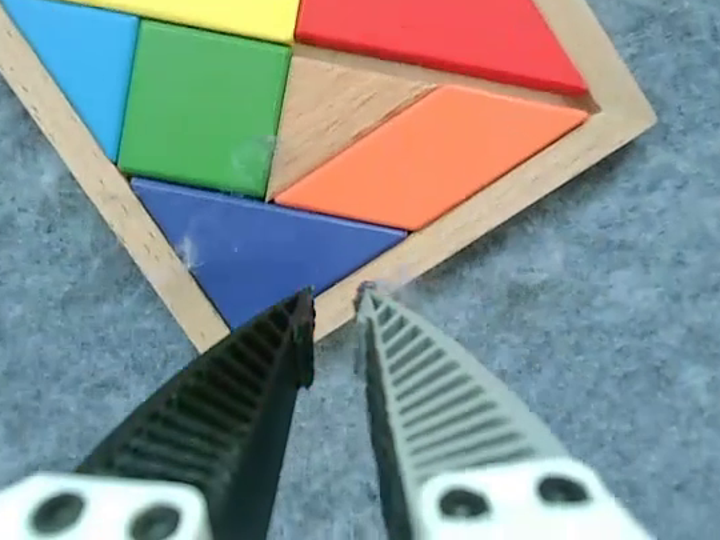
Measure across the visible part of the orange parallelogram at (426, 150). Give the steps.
Physical span ≈ 2.5 cm
Edge pixels: (400, 110), (460, 202)
Span in pixels = sqrt((460 - 400)^2 + (202 - 110)^2) = 110 px
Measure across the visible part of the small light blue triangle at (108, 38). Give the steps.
Physical span ≈ 2.4 cm
Edge pixels: (54, 77), (138, 18)
Span in pixels = sqrt((138 - 54)^2 + (77 - 18)^2) = 103 px
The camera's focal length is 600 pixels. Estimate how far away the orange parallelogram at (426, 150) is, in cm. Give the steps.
Depth = focal length * physical span / span in pixels = 600 * 2.5 / 110 = 13.6 cm
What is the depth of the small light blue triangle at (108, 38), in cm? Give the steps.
Depth = focal length * physical span / span in pixels = 600 * 2.4 / 103 = 14.0 cm
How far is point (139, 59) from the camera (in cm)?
13.9
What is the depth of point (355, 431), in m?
0.155
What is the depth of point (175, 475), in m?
0.080
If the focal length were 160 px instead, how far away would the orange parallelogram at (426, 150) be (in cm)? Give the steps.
Depth = focal length * physical span / span in pixels = 160 * 2.5 / 110 = 3.6 cm
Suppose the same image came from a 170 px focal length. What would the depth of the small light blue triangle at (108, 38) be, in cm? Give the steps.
Depth = focal length * physical span / span in pixels = 170 * 2.4 / 103 = 4.0 cm
